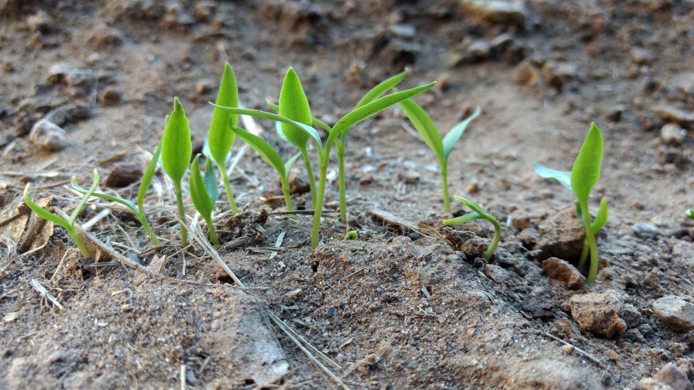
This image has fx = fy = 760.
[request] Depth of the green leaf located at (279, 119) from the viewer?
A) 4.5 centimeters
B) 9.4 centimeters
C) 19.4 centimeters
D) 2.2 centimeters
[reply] C)
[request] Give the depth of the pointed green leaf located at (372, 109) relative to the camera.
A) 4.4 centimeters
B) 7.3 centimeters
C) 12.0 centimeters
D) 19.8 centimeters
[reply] D)
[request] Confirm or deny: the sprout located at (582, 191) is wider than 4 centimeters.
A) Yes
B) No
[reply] B)
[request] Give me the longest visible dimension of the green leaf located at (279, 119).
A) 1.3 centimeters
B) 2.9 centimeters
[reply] B)
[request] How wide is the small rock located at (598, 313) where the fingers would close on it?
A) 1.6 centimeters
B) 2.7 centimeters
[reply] A)
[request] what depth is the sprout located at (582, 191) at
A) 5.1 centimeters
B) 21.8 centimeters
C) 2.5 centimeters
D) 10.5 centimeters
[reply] B)
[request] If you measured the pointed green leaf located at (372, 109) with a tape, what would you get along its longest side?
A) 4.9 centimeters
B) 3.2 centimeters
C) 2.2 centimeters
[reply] B)
